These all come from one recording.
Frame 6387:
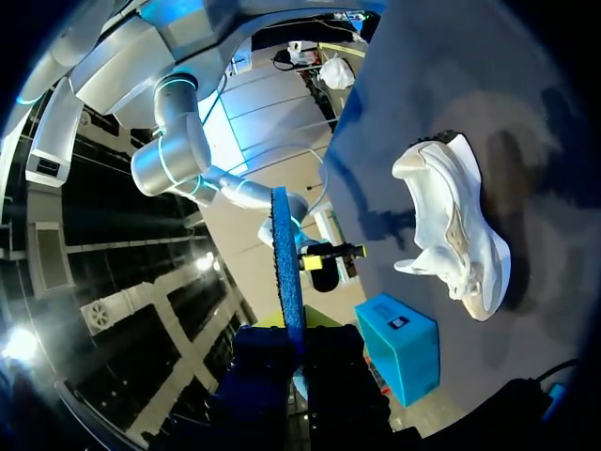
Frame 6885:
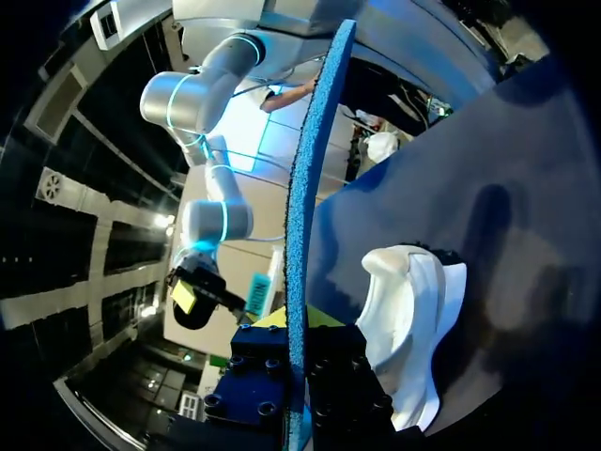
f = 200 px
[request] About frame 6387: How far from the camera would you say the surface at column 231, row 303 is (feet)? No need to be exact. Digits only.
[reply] 21
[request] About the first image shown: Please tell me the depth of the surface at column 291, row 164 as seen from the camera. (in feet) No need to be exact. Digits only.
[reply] 7
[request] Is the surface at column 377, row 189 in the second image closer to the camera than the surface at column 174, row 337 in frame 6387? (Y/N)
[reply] Y
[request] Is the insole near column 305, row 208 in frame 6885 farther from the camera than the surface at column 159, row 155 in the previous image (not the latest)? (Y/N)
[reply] N
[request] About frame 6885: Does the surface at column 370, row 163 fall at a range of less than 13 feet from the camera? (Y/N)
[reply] Y
